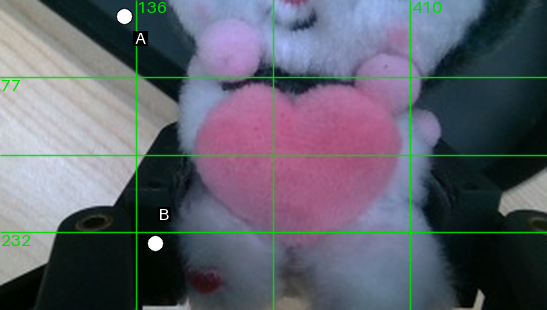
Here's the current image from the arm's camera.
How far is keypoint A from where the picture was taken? Around 15.9 cm
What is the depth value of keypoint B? Around 7.4 cm
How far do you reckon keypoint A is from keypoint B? Around 11.6 cm
